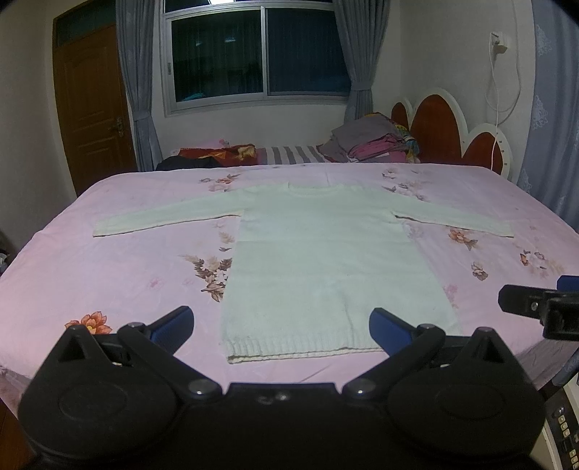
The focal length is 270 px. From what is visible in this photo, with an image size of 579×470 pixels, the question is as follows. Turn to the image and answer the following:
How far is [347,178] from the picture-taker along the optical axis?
0.81 m

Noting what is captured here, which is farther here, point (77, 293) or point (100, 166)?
point (100, 166)

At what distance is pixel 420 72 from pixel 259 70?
4.373ft

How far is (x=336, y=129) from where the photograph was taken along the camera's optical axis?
6.568ft

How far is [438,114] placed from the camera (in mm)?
1412

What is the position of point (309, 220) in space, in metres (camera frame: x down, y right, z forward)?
(-0.054, 0.055, 0.589)

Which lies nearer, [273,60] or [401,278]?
[401,278]

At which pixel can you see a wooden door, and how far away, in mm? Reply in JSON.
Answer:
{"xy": [94, 105], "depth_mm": 1712}

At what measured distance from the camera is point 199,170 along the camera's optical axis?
88.1 cm

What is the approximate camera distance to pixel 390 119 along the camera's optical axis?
1.91m

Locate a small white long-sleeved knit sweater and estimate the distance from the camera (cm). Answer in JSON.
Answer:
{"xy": [318, 253], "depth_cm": 48.7}

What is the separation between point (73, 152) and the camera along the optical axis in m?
1.91

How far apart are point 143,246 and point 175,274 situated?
5.24 inches

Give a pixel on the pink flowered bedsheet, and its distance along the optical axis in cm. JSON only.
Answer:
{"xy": [119, 275], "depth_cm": 42.1}

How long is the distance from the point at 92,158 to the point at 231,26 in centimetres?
175.4

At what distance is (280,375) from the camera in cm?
28.5

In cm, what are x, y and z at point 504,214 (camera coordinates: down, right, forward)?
(-9.6, 69.5, 62.1)

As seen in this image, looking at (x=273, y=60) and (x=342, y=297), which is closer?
(x=342, y=297)

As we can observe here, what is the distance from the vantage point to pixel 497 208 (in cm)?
65.5

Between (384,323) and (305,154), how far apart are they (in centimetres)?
203.3

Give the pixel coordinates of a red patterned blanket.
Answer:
[217, 153]
